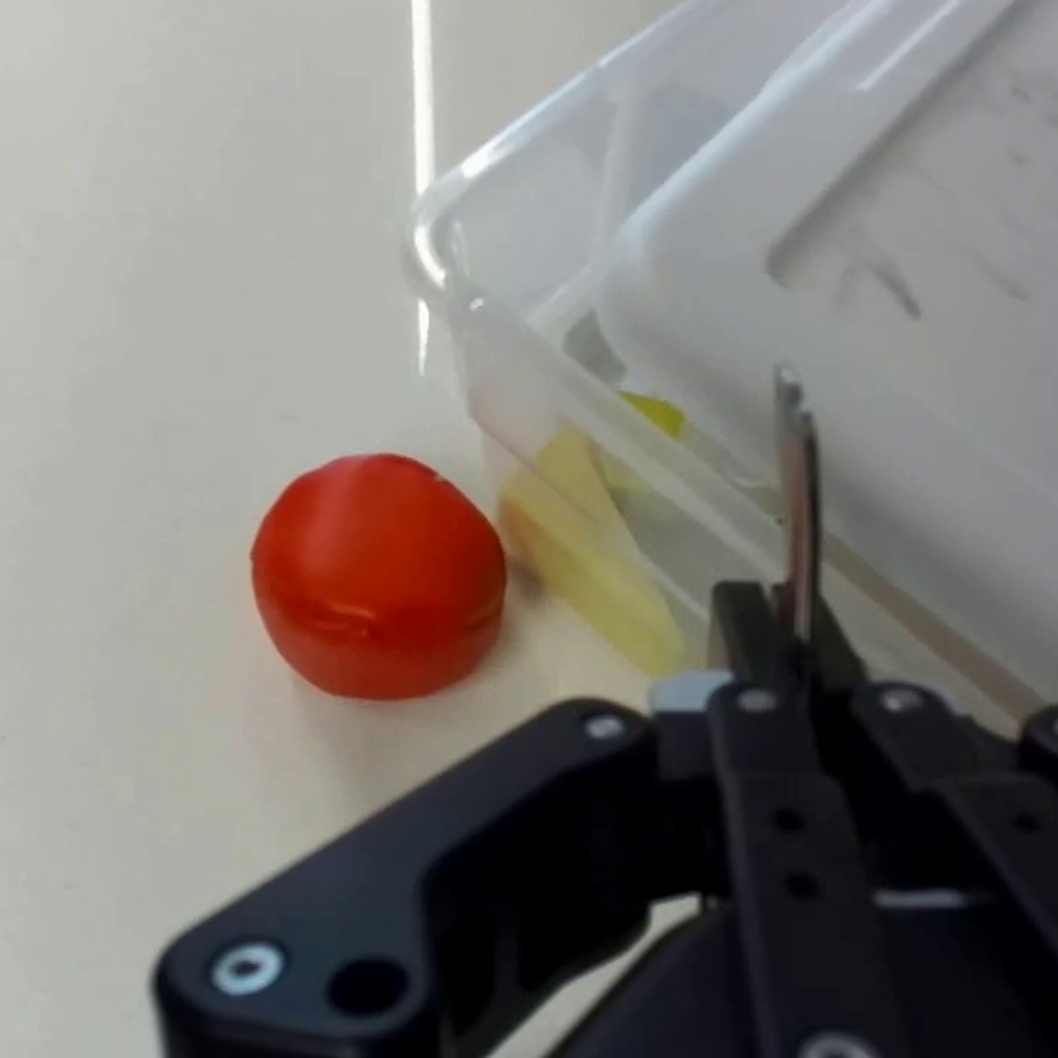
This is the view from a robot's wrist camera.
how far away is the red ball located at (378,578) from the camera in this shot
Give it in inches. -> 9
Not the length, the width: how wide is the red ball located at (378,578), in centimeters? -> 6
